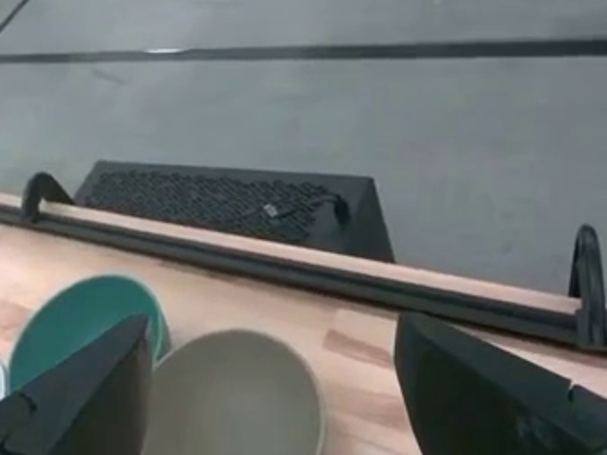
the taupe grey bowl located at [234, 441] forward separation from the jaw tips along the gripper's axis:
268 millimeters
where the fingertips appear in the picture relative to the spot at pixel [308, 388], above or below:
above
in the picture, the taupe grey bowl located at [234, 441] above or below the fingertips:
below
